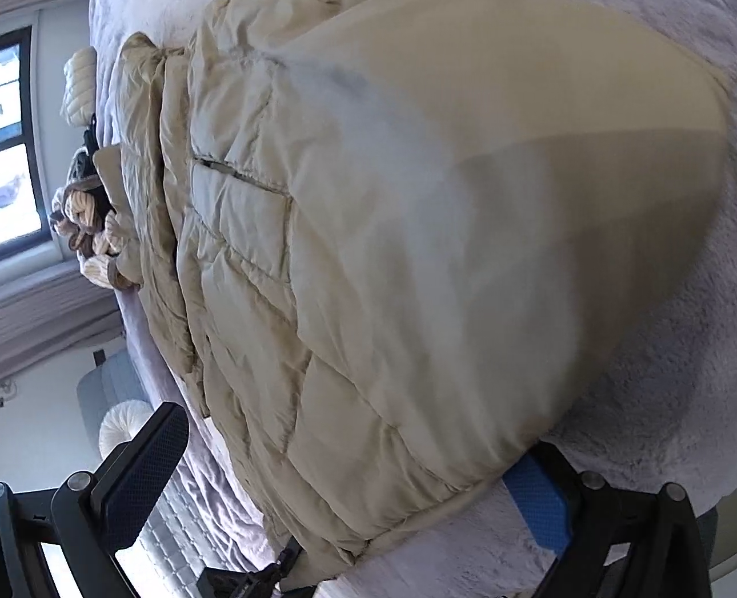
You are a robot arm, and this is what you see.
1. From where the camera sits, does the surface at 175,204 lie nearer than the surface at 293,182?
Nope.
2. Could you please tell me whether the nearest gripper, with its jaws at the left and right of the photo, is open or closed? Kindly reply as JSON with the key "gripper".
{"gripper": "open"}
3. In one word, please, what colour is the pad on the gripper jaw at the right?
Blue
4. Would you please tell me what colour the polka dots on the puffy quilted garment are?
It's plain, with no polka dots.
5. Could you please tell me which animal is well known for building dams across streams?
The beaver
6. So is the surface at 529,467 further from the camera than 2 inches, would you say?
Yep.
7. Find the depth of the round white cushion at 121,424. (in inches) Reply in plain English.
The photo places the round white cushion at 121,424 at a depth of 45.4 inches.
